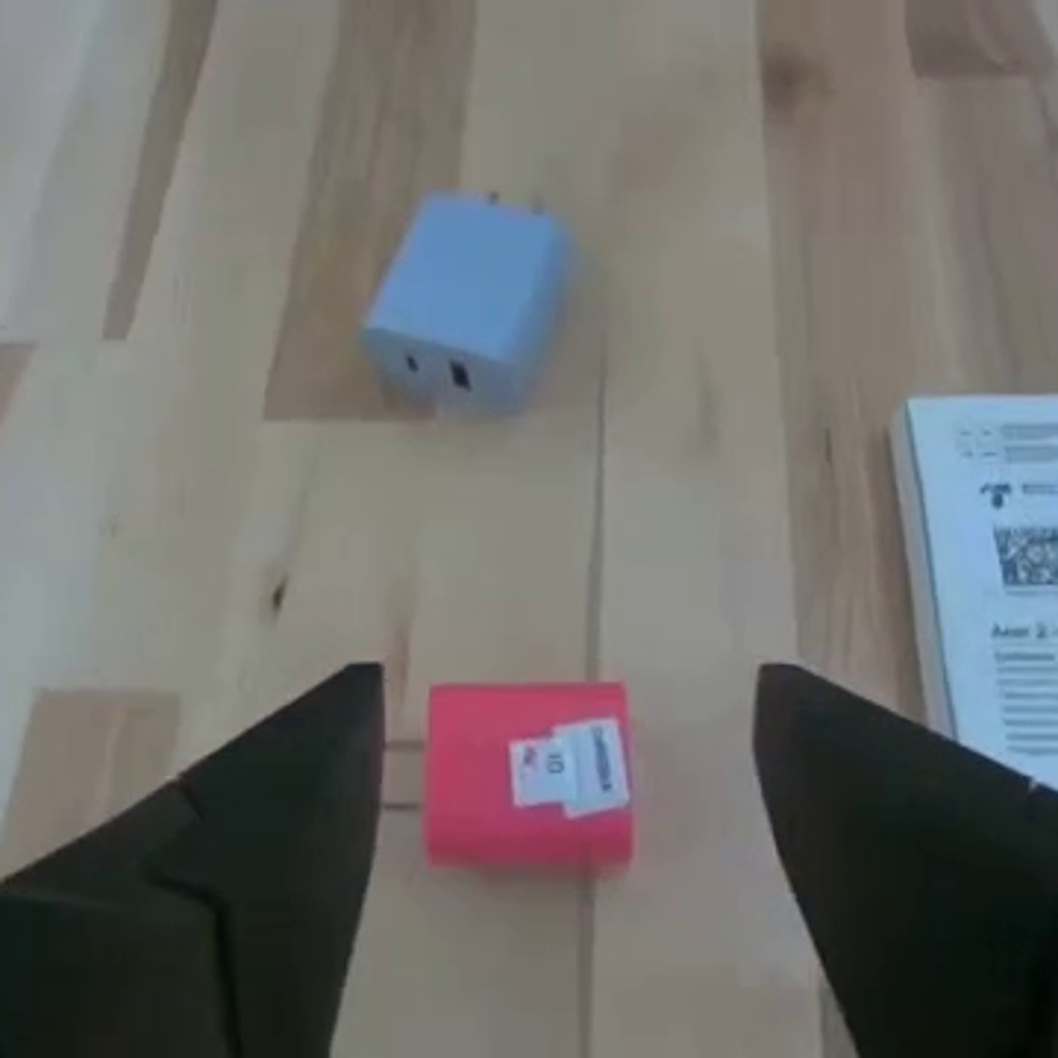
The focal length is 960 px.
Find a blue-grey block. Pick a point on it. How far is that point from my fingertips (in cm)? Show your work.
Where the fingertips would meet: pixel (576, 699), depth ≈ 10.9 cm
Blue-grey block: pixel (462, 318), depth ≈ 22.4 cm
Forward = object depth - fingertip depth = 22.4 - 10.9 = 11.5 cm
Right of the fingertips ≈ -1.5 cm
Down from the fingertips ≈ -6.9 cm
Total distance = sqrt(forward^2 + right^2 + down^2) = sqrt(11.5^2 + (-1.5)^2 + (-6.9)^2) = 13.5 cm
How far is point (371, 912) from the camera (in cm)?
19.4
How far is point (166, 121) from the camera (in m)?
0.298
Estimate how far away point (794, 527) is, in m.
0.219
